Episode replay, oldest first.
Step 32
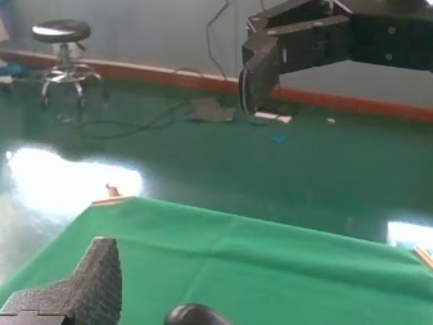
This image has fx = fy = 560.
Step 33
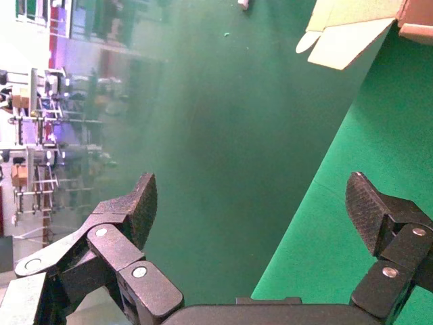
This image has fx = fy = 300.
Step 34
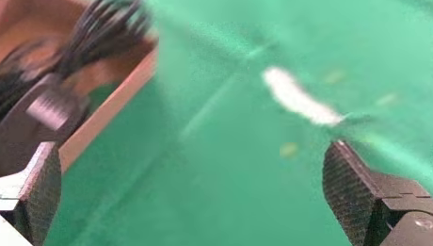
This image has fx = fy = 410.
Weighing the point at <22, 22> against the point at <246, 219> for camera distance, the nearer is the point at <246, 219>.
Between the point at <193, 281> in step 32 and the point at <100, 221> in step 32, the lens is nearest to the point at <193, 281> in step 32.
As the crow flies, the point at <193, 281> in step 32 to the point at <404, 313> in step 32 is 28.5 cm.
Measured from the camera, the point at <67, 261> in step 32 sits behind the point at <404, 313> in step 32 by 11.1 cm.
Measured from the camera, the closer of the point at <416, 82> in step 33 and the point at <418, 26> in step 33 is the point at <418, 26> in step 33.
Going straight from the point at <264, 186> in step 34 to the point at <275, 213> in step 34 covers 2.7 cm.
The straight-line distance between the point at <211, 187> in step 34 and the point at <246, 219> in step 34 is 4.2 cm.
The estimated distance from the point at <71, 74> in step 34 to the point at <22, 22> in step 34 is 11.9 cm.
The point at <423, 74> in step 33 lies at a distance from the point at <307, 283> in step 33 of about 25.2 cm.
